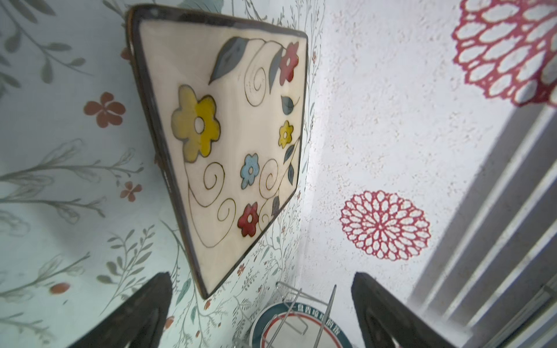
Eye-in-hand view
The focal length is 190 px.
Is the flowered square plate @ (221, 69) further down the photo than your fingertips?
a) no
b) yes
a

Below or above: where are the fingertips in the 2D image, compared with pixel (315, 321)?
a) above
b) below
a

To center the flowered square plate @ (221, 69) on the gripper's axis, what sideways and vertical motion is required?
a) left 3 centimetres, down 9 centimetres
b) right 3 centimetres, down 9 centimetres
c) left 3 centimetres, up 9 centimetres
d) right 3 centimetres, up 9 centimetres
c

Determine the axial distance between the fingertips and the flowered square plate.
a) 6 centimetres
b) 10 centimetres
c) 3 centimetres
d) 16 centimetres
b

